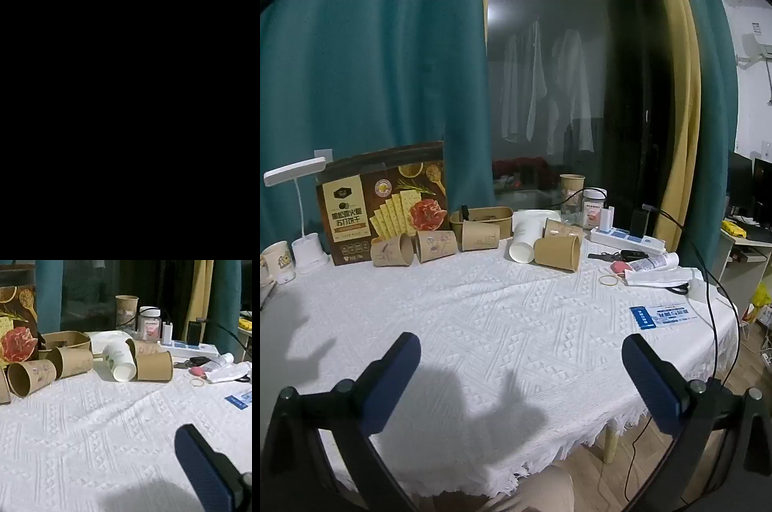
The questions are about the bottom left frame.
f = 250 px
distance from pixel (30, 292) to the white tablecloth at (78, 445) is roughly 32.4cm
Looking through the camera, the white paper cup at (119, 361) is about 56.9cm away.
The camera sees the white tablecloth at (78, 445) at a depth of 38.8cm.
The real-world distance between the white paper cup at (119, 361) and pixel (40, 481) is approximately 33.3cm.
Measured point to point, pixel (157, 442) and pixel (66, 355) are 28.0cm apart.
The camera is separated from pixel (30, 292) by 46.9cm.
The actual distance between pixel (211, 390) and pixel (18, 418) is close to 42.9cm.
